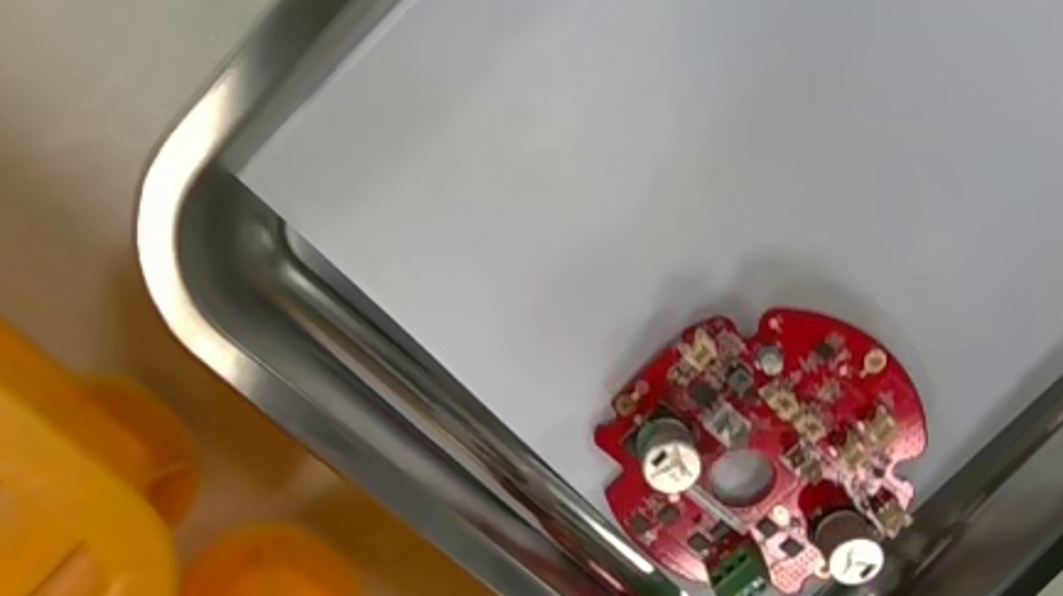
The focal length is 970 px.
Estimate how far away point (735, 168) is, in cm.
26.1
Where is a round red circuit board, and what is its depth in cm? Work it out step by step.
Pixel: (764, 447)
Edges: (606, 491), (924, 418)
Size in pixels = √((924 - 606)² + (491 - 418)²) = 326 px
Physical size ≈ 9.2 cm
Distance = focal length · physical size / size in pixels = 970 · 9.2 / 326 = 27.4 cm
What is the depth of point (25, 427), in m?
0.19
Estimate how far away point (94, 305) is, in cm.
25.4
